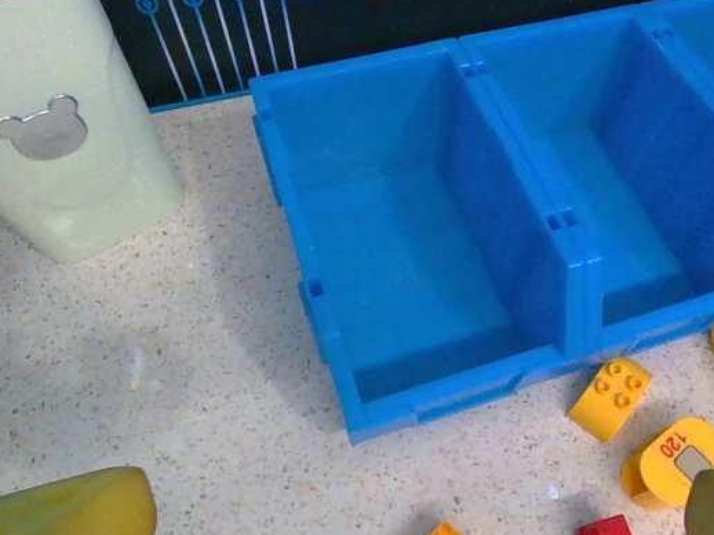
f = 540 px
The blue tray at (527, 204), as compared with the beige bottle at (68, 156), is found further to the right in the image.
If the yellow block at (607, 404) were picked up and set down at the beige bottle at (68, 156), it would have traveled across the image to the left.
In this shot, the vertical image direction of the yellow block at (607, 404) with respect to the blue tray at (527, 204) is down.
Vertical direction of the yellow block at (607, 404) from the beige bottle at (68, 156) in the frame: down
